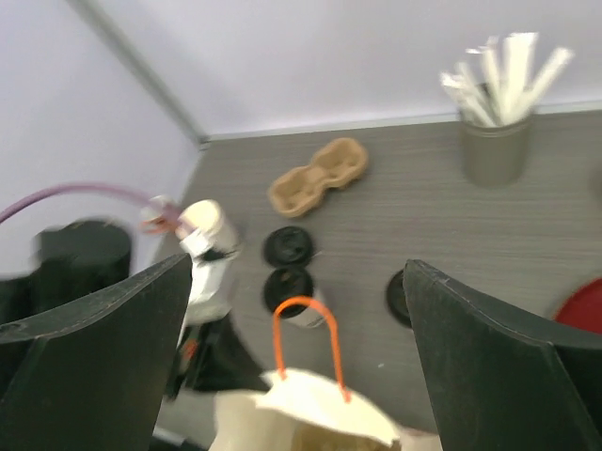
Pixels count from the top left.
distance from camera to point <147, 252>?
A. 2.988 metres
B. 0.911 metres
C. 1.650 metres
D. 5.413 metres
B. 0.911 metres
What's the distance to point <559, 115> from the camera position?
A. 0.373 metres
B. 0.676 metres
C. 1.225 metres
D. 2.220 metres
B. 0.676 metres
Please give distance of point <457, 57> from point <438, 393>.
A. 0.719 metres
B. 0.420 metres
C. 0.144 metres
D. 0.246 metres
A. 0.719 metres
Of point <438, 393> and point <177, 331>, which one is farther from the camera?
A. point <438, 393>
B. point <177, 331>
B. point <177, 331>
how far away is point <234, 222> from the camera in this shot
A. 0.194 metres
B. 0.519 metres
C. 0.317 metres
D. 0.850 metres
D. 0.850 metres
What's the depth of point <488, 80> in this frame?
A. 1.177 metres
B. 0.573 metres
C. 4.968 metres
D. 2.418 metres
B. 0.573 metres
